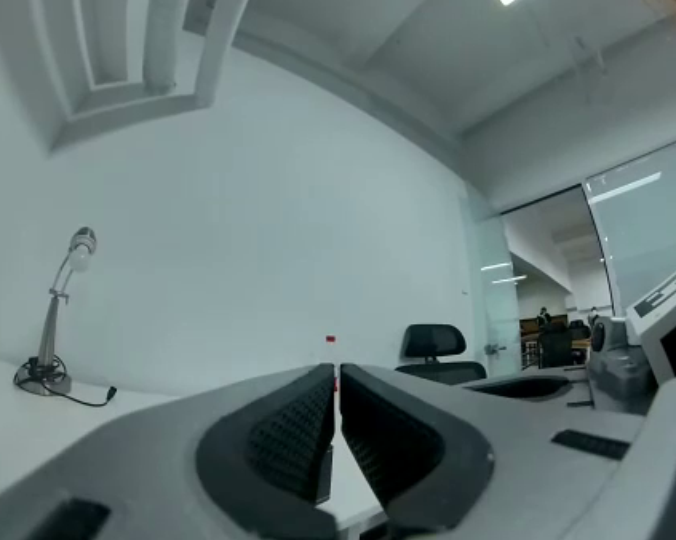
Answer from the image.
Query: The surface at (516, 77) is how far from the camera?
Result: 1.81 meters
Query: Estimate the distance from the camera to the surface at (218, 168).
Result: 0.85 meters
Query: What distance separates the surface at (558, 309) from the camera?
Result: 5.20 meters
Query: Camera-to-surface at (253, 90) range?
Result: 1.00 meters
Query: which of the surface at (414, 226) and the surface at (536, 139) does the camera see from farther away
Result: The surface at (536, 139)
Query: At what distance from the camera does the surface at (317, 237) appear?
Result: 1.05 meters
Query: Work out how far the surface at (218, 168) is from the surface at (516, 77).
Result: 3.16 meters
